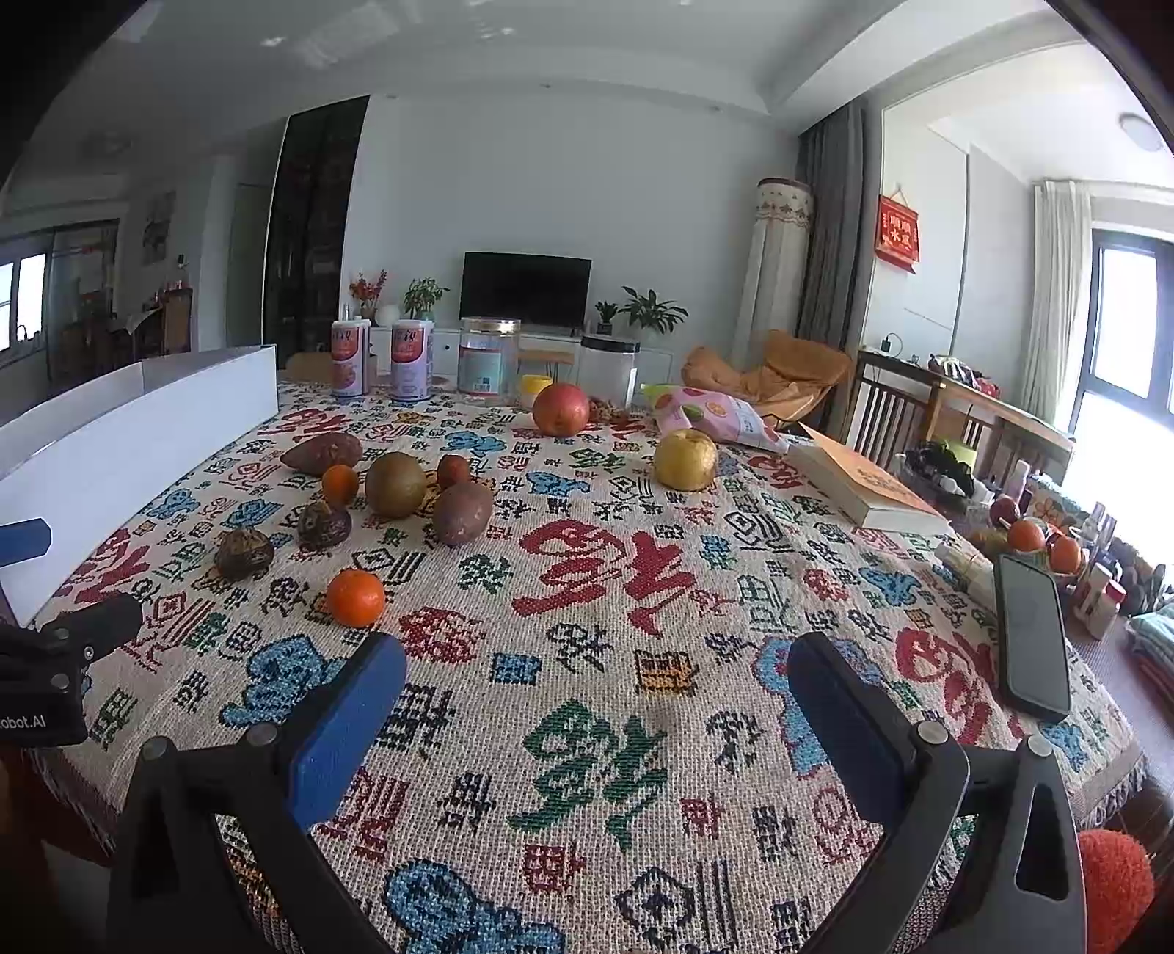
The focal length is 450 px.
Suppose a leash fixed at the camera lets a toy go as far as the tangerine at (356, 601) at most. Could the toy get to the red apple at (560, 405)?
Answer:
no
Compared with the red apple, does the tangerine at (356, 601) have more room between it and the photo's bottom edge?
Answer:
no
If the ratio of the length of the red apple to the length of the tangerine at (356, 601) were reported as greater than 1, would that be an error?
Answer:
no
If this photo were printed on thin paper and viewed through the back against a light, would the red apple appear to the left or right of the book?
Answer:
right
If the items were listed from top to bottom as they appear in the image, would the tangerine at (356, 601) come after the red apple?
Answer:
yes
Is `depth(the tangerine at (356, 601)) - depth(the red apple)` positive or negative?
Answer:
negative
